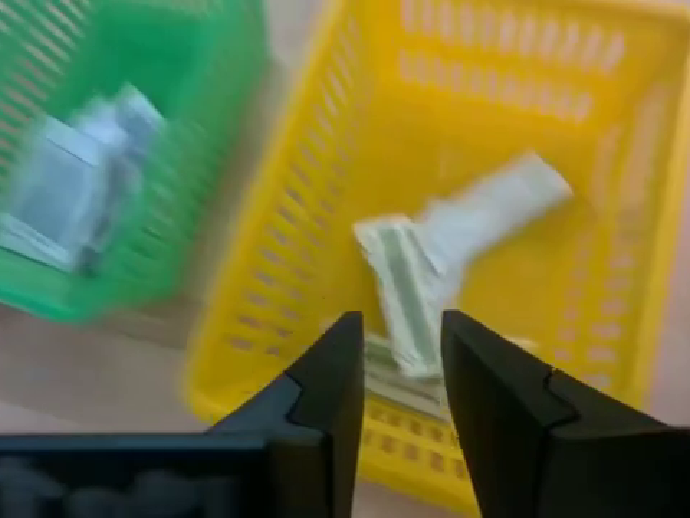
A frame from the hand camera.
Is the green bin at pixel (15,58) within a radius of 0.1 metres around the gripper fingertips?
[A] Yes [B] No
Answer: [B] No
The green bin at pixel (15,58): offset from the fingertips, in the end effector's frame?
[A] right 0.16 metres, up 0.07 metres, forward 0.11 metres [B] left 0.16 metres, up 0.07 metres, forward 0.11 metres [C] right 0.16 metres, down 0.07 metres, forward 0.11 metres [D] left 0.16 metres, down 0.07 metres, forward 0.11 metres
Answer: [B] left 0.16 metres, up 0.07 metres, forward 0.11 metres
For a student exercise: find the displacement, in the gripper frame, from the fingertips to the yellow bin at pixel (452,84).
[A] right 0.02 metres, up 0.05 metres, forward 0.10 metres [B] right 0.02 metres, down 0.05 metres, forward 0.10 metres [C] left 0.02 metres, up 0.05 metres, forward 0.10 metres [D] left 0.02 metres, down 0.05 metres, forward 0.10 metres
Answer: [A] right 0.02 metres, up 0.05 metres, forward 0.10 metres
